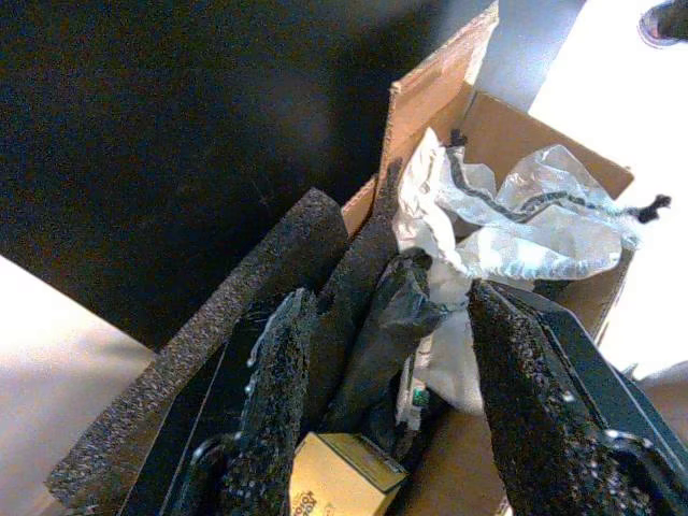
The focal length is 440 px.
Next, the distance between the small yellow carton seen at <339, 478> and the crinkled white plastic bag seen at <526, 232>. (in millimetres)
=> 239 millimetres
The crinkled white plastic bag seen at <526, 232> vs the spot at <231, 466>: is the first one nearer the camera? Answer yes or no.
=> no
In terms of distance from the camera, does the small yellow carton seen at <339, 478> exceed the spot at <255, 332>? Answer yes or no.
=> yes
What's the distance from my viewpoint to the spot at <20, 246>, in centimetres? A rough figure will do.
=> 16 centimetres
